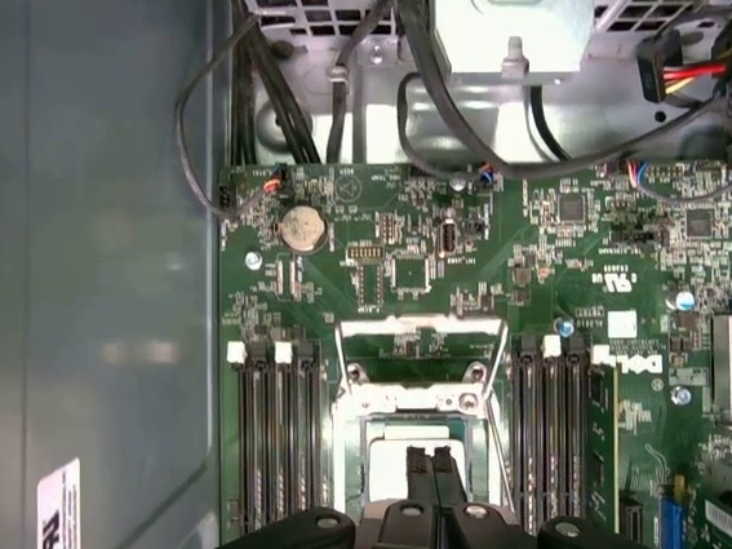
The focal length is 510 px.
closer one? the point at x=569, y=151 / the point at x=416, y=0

point at x=416, y=0

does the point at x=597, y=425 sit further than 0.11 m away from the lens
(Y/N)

Y

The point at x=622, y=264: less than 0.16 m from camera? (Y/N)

N

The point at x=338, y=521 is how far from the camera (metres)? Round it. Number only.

0.11

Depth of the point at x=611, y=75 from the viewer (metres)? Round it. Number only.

0.25

